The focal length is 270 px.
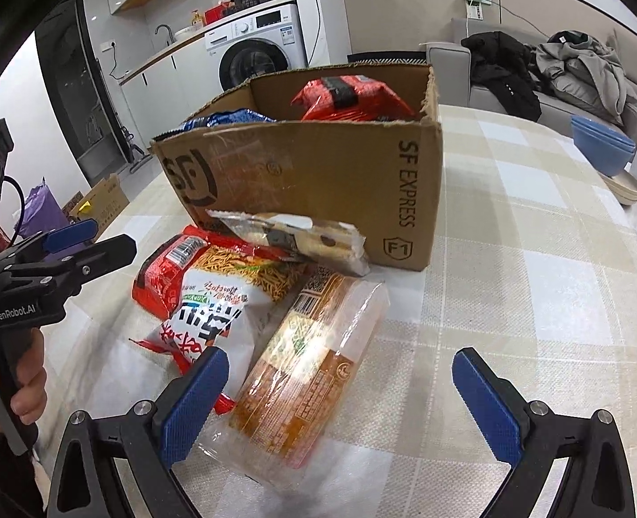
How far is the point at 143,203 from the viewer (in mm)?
355

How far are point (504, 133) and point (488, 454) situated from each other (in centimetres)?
43.4

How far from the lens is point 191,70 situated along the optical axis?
1.581m

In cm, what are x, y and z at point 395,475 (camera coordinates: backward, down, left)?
(-10.0, 10.8, -3.6)

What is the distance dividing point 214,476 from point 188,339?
8.4 cm

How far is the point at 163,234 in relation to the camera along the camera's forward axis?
0.277 metres

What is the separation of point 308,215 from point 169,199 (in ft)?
0.859

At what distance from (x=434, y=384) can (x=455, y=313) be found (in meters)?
0.049

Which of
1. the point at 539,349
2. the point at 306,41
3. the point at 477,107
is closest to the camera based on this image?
the point at 539,349

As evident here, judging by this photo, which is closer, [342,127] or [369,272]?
[342,127]

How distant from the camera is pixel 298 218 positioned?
0.124 metres

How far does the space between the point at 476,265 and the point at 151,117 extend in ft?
9.609

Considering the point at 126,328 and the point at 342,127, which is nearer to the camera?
the point at 342,127

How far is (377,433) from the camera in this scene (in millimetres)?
118

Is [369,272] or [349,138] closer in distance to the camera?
[349,138]

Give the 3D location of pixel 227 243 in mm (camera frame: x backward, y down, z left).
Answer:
(-185, -12, 64)

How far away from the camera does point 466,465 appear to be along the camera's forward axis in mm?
93

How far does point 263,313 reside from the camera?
6.08 inches

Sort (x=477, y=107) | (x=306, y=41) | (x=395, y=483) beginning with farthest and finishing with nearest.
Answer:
(x=306, y=41), (x=477, y=107), (x=395, y=483)

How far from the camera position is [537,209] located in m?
0.202

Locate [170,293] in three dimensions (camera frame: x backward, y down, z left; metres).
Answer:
(-0.172, 0.023, 0.105)

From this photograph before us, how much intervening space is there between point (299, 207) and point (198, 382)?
12.3 cm

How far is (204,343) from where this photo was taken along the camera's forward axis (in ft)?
0.429
